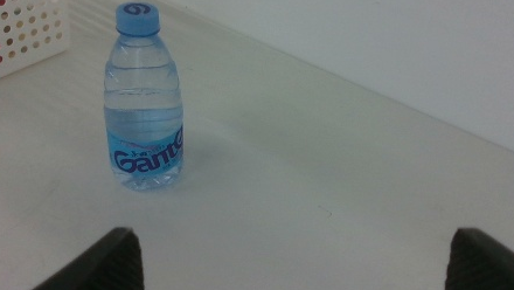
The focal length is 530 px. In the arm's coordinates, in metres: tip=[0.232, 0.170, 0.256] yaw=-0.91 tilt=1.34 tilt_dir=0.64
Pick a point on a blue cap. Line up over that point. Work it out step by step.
Blue cap: at (138, 23)
Spot straight below the gripper: below the picture
Gap right in the picture ~ -0.096 m
Gap up in the picture ~ 0.276 m
Picture right, in the arm's axes = (cos(yaw), sin(yaw)) = (cos(-0.91), sin(-0.91)) = (0.614, -0.790)
Picture up, in the arm's axes = (-sin(yaw), cos(yaw)) = (0.790, 0.614)
Move = gap right * picture right + gap up * picture up = -0.096 * (0.614, -0.790) + 0.276 * (0.790, 0.614) = (0.159, 0.245) m
Goal = tip + move = (0.232, 0.170) + (0.159, 0.245) = (0.391, 0.415) m
Length of the move = sqrt(0.159**2 + 0.245**2) = 0.292 m
Already lined up (within 0.02 m)? 0.292 >= 0.02, so no
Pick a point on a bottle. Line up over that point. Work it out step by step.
Bottle: at (144, 114)
Spot straight below the gripper: below the picture
Gap right in the picture ~ -0.093 m
Gap up in the picture ~ 0.271 m
Picture right, in the arm's axes = (cos(yaw), sin(yaw)) = (cos(-0.91), sin(-0.91)) = (0.614, -0.790)
Picture up, in the arm's axes = (-sin(yaw), cos(yaw)) = (0.790, 0.614)
Move = gap right * picture right + gap up * picture up = -0.093 * (0.614, -0.790) + 0.271 * (0.790, 0.614) = (0.157, 0.240) m
Goal = tip + move = (0.232, 0.170) + (0.157, 0.240) = (0.389, 0.410) m
Length of the move = sqrt(0.157**2 + 0.240**2) = 0.287 m
Already lined up (within 0.02 m)? 0.287 >= 0.02, so no
